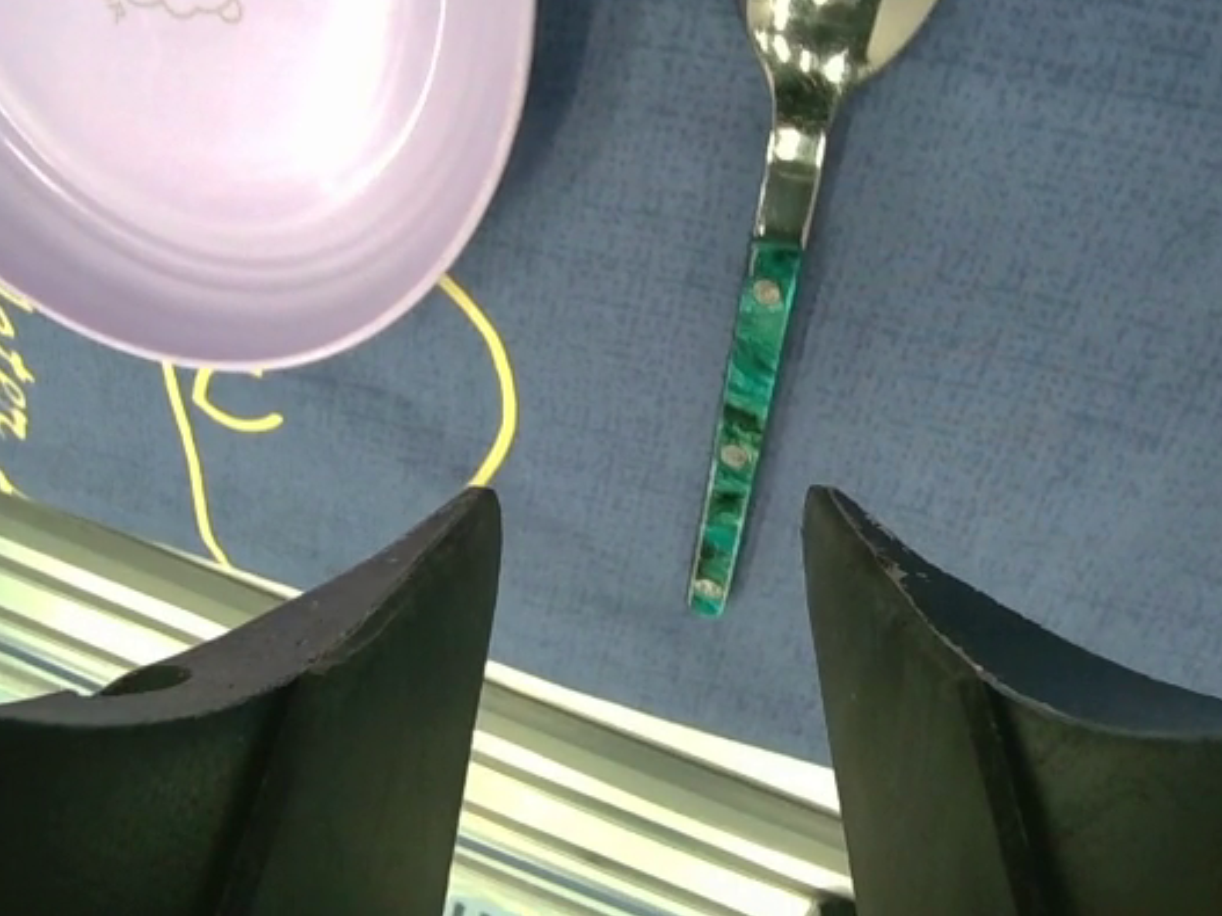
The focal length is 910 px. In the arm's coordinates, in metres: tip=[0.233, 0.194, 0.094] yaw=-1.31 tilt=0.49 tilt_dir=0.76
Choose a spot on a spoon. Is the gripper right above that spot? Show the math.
Spoon: at (777, 251)
Where the gripper would land: (731, 331)
Offset right in the image ≈ 0.010 m
Offset up in the image ≈ 0.020 m
Image right, in the arm's axes = (cos(yaw), sin(yaw)) = (cos(-1.31), sin(-1.31)) = (0.258, -0.966)
Image up, in the arm's axes = (-sin(yaw), cos(yaw)) = (0.966, 0.258)
Move = offset right · image right + offset up · image up = 0.010 · (0.258, -0.966) + 0.020 · (0.966, 0.258) = (0.022, -0.004) m
Goal = tip + move = (0.233, 0.194) + (0.022, -0.004) = (0.255, 0.190) m
Length of the move = √(0.022² + (-0.004)²) = 0.022 m
Lined up (within 0.02 m)? 0.022 ≥ 0.02, so no
